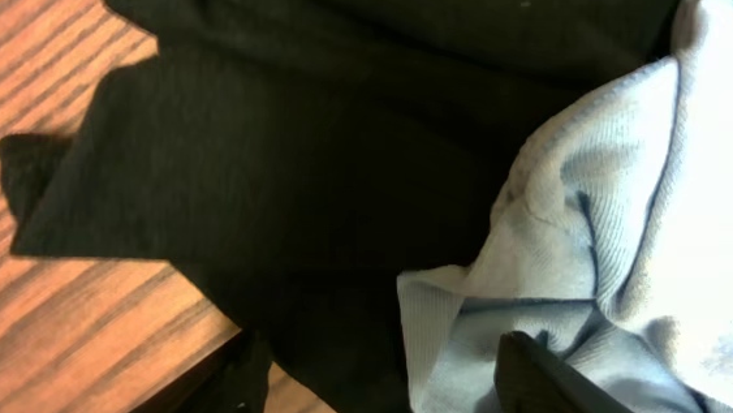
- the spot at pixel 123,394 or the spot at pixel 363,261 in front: the spot at pixel 363,261
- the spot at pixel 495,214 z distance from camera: 8.3 centimetres
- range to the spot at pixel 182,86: 8.3 centimetres
